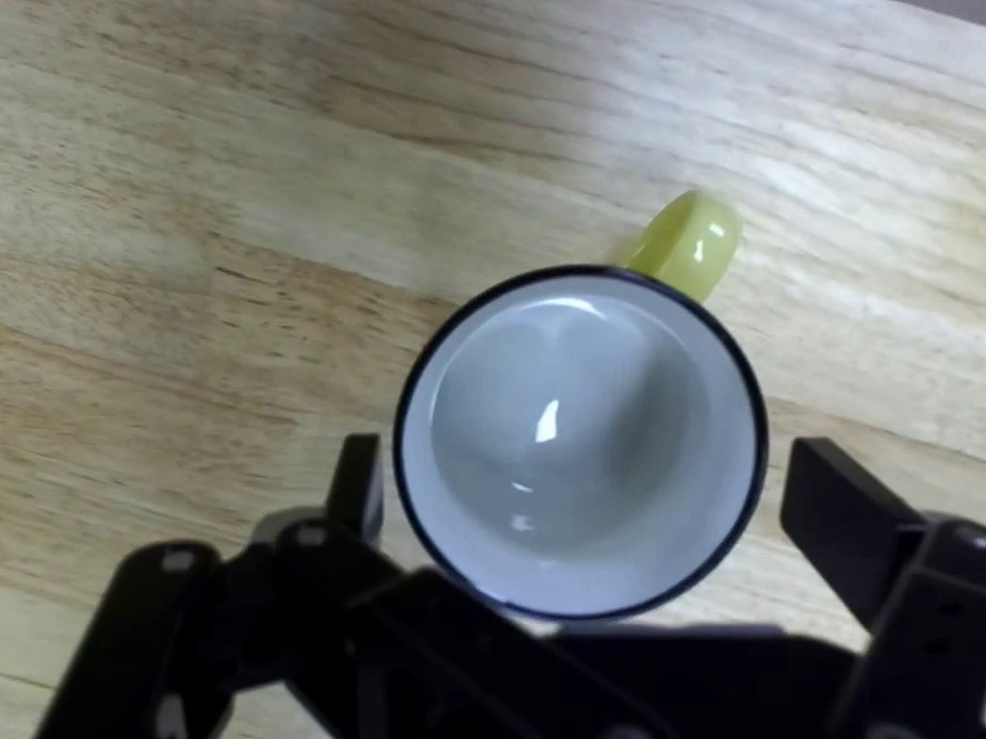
Does the mug measure wider than 7 inches across? Yes or no? No.
